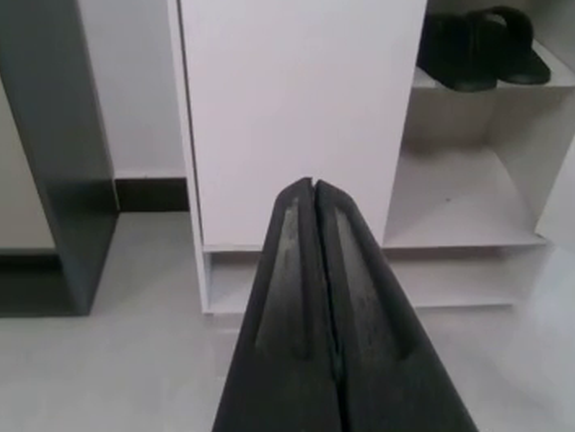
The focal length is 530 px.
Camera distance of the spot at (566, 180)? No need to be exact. 0.68 meters.
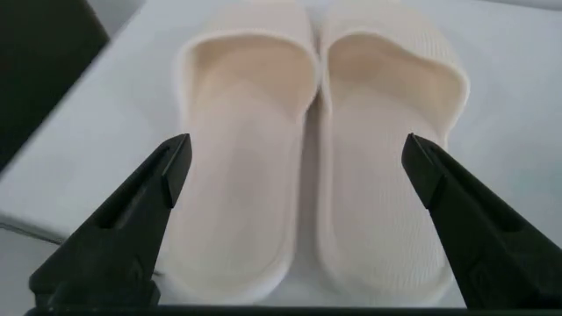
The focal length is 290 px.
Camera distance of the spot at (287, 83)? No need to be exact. 0.24 meters.
